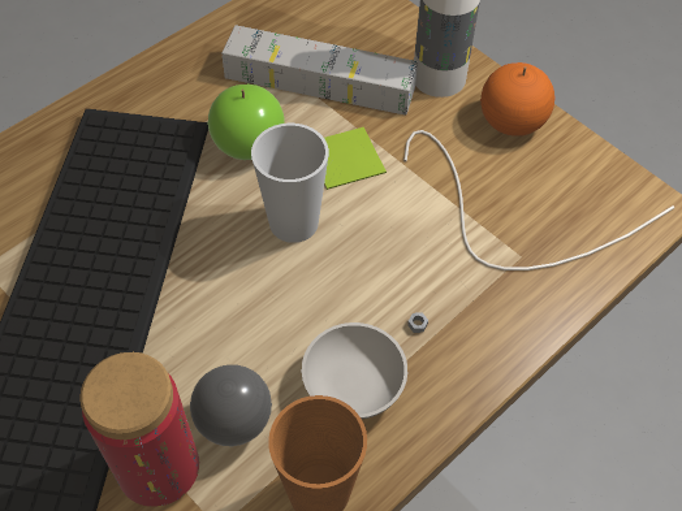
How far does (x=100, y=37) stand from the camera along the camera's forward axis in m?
2.354

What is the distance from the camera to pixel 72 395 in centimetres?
77.0

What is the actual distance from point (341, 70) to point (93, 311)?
0.360 metres

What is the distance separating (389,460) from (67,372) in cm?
28.6

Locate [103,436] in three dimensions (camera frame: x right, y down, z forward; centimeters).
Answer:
(-16.3, 12.4, 62.6)

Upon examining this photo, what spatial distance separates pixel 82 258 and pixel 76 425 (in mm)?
167

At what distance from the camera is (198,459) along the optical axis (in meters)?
0.744

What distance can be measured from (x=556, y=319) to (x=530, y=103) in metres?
0.224

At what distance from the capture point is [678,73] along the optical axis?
7.575 ft

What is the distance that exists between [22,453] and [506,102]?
0.556m

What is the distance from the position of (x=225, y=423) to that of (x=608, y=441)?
1.219 m

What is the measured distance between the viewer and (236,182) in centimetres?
92.2

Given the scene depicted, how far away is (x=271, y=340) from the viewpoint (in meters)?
0.821

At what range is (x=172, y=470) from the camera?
68.5 centimetres

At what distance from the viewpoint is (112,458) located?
0.650 m

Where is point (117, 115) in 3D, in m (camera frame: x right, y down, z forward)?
(-0.232, -0.146, 0.952)

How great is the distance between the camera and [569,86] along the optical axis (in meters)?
2.278

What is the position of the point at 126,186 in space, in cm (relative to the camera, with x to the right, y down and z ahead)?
(-21.0, -6.8, 89.6)
